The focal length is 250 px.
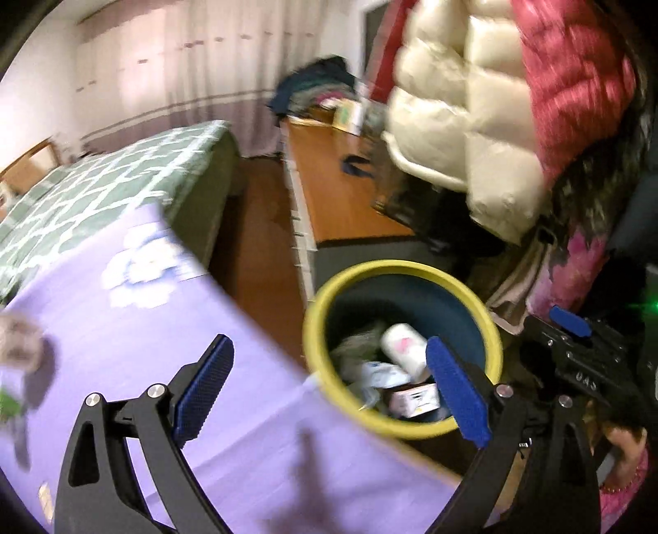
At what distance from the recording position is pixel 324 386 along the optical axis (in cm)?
21.3

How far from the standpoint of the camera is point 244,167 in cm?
239.0

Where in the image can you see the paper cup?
[405, 349]

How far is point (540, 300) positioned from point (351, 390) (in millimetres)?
284

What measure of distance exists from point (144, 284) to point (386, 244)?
520 millimetres

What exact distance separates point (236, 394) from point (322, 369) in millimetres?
92

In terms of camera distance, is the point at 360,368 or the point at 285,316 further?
the point at 285,316

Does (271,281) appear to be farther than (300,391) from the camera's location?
Yes

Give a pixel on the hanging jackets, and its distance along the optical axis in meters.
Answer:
(472, 123), 0.235 meters

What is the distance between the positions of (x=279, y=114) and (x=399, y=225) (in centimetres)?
178.5

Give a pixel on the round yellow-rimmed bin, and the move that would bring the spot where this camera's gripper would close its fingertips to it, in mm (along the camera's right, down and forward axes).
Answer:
[411,269], offset (118, -36, 206)

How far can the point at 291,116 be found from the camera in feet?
5.502

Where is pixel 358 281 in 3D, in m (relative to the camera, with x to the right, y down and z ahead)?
(0.043, 0.015, 0.328)

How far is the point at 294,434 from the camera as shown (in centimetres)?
13.8

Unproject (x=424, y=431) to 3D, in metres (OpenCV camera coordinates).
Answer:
(0.087, 0.143, 0.180)

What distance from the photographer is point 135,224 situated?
0.891 feet

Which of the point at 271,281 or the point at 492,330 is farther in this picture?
the point at 271,281

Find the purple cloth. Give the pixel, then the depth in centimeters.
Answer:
[123,328], 18.2 centimeters

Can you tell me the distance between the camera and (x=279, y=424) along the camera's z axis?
0.143 m

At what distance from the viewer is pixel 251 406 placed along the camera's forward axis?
0.150 m

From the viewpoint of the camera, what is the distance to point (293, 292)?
126.8 cm
